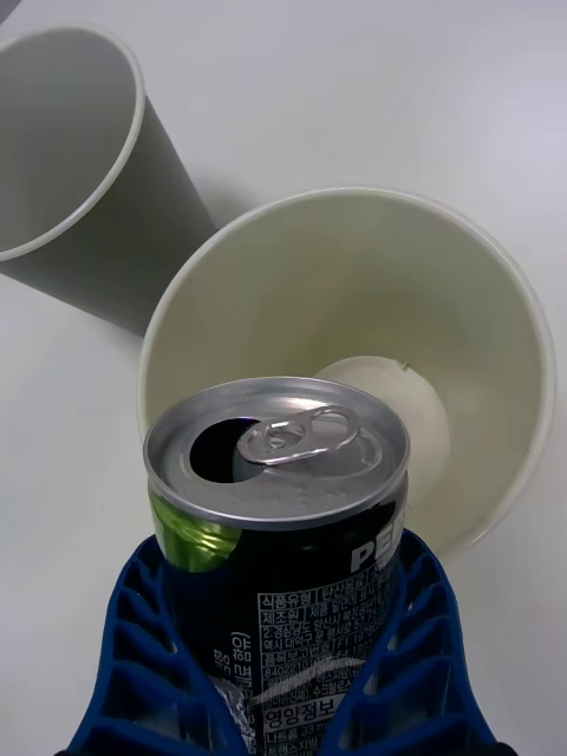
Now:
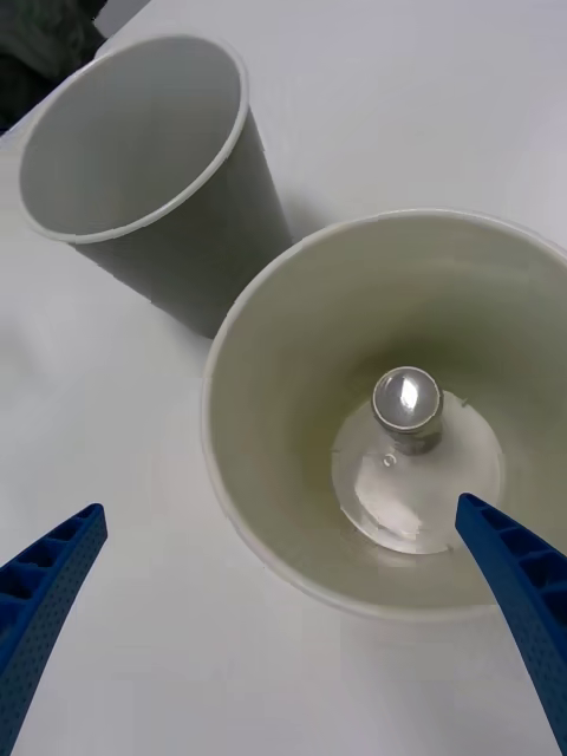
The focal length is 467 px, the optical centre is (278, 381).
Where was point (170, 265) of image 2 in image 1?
[93, 271]
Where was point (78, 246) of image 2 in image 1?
out of view
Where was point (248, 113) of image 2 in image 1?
[147, 106]
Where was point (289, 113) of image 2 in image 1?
[197, 96]
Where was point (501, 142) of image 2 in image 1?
[407, 104]
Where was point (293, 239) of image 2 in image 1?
[219, 225]
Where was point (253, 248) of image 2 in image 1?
[176, 242]
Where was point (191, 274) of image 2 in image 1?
[117, 277]
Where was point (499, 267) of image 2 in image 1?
[408, 235]
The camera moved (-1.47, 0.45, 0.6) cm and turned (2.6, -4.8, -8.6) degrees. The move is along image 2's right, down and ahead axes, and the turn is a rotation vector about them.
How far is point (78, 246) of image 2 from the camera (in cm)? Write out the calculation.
Same point in image 1: out of view, so can't triangulate
Depth ≈ 34.4 cm
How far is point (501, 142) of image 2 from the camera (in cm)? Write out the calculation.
Same point in image 1: (407, 104)
Lens distortion: small
With the camera's turn undone = (407, 104) rotated by (-2.6, 4.8, 8.6) degrees = (485, 149)
Disparity in x = 485 - 501 = -16 px
Pixels from centre = 485 - 278 = 207 px
Depth = (focal length · move right - pixels from centre · move ahead) / disparity = (467 · (-1.47) - 207 · 0.6) / (-16) = (-686.49 - 124.2) / (-16) = -810.69 / (-16) = 50.7 cm
